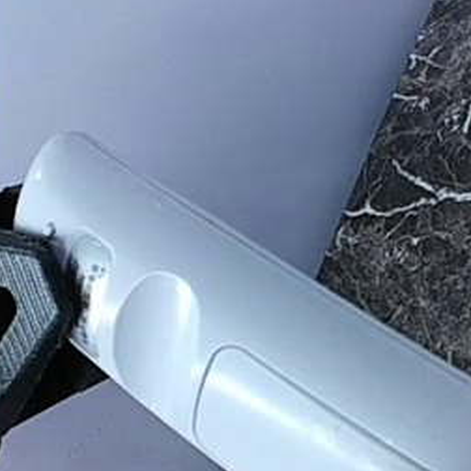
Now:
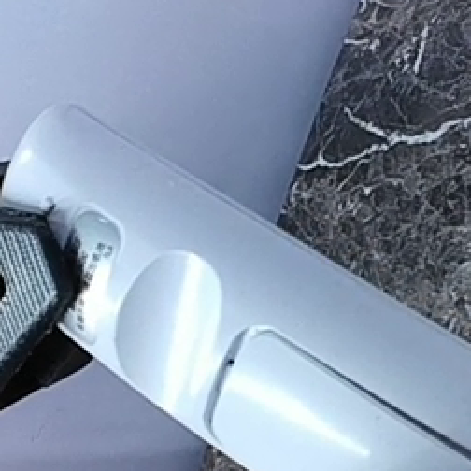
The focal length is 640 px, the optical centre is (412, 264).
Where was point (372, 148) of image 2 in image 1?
[421, 201]
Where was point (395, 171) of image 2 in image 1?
[443, 225]
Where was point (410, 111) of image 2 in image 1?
[458, 169]
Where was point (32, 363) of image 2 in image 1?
moved
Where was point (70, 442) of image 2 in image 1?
[106, 459]
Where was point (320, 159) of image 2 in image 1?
[367, 207]
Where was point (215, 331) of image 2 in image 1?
moved
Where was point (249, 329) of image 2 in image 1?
moved
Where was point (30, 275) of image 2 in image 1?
moved
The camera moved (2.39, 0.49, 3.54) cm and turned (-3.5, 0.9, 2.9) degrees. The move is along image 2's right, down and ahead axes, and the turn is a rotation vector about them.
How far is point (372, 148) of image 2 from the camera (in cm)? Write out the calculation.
Same point in image 1: (421, 201)
Lens distortion: small
Corrected for the turn = (421, 201) rotated by (3.5, -0.9, -2.9) degrees = (407, 161)
Shift in x = 407 - 372 = 35 px
Pixels from centre = 407 - 412 = -5 px
Depth = (focal length × move right - pixels from centre × move ahead) / shift = (640 × 2.39 - (-5) × 3.54) / 35 = (1529.6 - (-17.7)) / 35 = 1547.3 / 35 = 44.2 cm
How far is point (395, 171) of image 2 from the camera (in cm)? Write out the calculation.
Same point in image 1: (443, 225)
Lens distortion: small
Corrected for the turn = (443, 225) rotated by (3.5, -0.9, -2.9) degrees = (430, 184)
Shift in x = 430 - 395 = 35 px
Pixels from centre = 430 - 412 = 18 px
Depth = (focal length × move right - pixels from centre × move ahead) / shift = (640 × 2.39 - 18 × 3.54) / 35 = (1529.6 - 63.72) / 35 = 1465.88 / 35 = 41.9 cm
